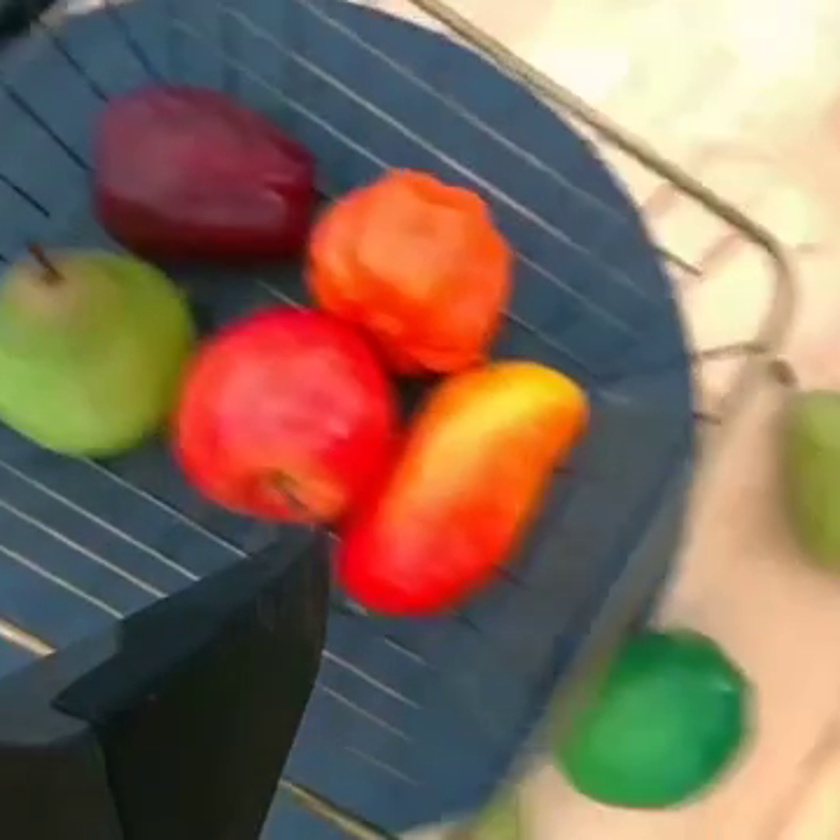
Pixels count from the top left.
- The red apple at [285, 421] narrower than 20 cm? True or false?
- True.
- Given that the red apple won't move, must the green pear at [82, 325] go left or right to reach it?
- Right.
